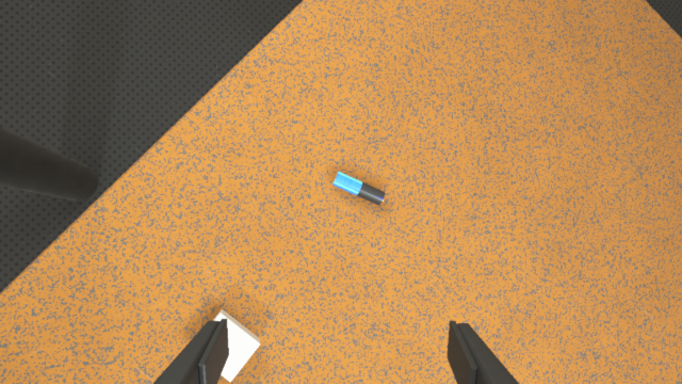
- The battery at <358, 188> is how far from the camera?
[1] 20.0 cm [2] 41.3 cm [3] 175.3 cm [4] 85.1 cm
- 2
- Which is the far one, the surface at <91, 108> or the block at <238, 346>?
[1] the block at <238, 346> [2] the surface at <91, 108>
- 2
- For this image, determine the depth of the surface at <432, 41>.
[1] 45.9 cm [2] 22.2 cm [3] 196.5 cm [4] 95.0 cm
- 1
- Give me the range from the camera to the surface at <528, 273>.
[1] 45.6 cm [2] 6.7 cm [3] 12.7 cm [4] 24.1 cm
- 1
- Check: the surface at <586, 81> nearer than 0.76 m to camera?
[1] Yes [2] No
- 1
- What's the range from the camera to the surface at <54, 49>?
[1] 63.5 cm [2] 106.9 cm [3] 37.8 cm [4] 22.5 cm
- 2
